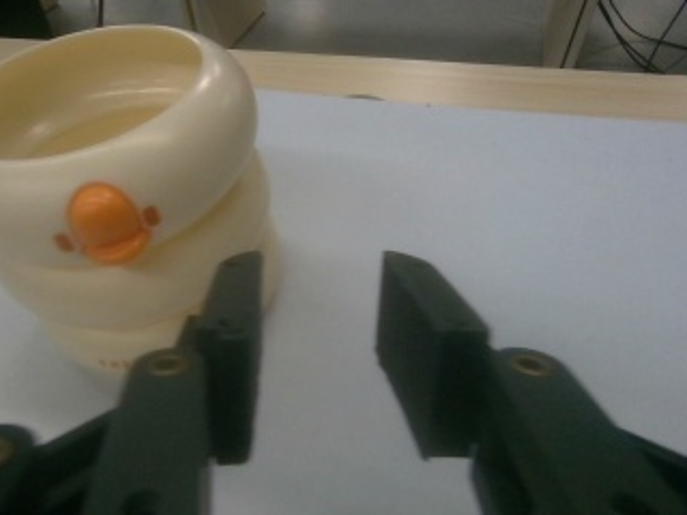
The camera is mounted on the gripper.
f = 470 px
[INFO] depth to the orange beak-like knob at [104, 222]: 117 mm
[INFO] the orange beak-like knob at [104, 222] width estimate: 18 mm
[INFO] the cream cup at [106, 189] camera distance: 115 mm
